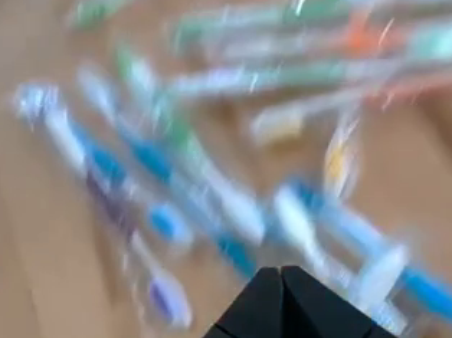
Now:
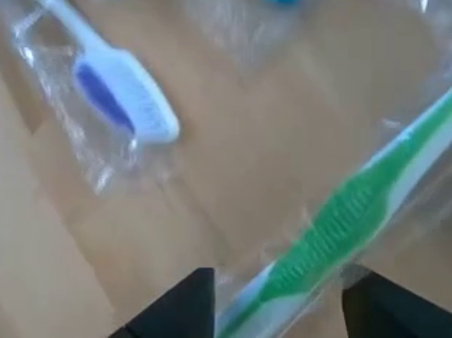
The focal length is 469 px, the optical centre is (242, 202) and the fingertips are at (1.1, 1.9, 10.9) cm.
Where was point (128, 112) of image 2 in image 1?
[172, 311]
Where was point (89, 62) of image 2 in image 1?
[157, 283]
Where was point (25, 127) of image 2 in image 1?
[109, 302]
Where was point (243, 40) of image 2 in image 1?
[229, 287]
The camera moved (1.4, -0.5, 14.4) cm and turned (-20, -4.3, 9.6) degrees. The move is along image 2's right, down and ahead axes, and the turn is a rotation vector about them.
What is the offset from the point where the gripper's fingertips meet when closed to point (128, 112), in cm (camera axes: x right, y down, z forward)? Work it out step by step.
Match in image 1: (172, 311)
Lens distortion: small
Corrected for the turn = (172, 311) rotated by (20, 4.3, -9.6) degrees = (214, 153)
Shift in x = 214 - 128 = 86 px
Pixels from centre = 214 - 242 = -28 px
Depth = (focal length * move right - pixels from centre * move ahead) / shift = (469 * 1.4 - (-28) * 14.4) / 86 = (656.6 - (-403.2)) / 86 = 1059.8 / 86 = 12.3 cm
Right of the camera = (x - centre x) * depth / focal length = (128 - 242) * 12.3 / 469 = -3.0 cm
Down from the camera = (y - centre y) * depth / focal length = (112 - 202) * 12.3 / 469 = -2.4 cm
From the fingertips = (right, down, depth) - fingertips = (-3.0, -2.4, 12.3) - (1.1, 1.9, 10.9) = (-4.1, -4.3, 1.4) cm
Would closing now pinch that exact spot? no
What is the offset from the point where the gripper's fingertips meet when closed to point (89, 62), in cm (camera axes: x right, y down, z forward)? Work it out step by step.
Match in image 1: (157, 283)
Lens distortion: small
Corrected for the turn = (157, 283) rotated by (20, 4.3, -9.6) degrees = (194, 128)
Shift in x = 194 - 89 = 105 px
Pixels from centre = 194 - 242 = -48 px
Depth = (focal length * move right - pixels from centre * move ahead) / shift = (469 * 1.4 - (-48) * 14.4) / 105 = (656.6 - (-691.2)) / 105 = 1347.8 / 105 = 12.8 cm
Right of the camera = (x - centre x) * depth / focal length = (89 - 242) * 12.8 / 469 = -4.2 cm
Down from the camera = (y - centre y) * depth / focal length = (62 - 202) * 12.8 / 469 = -3.8 cm
From the fingertips = (right, down, depth) - fingertips = (-4.2, -3.8, 12.8) - (1.1, 1.9, 10.9) = (-5.3, -5.7, 1.9) cm
Would closing now pinch that exact spot? no
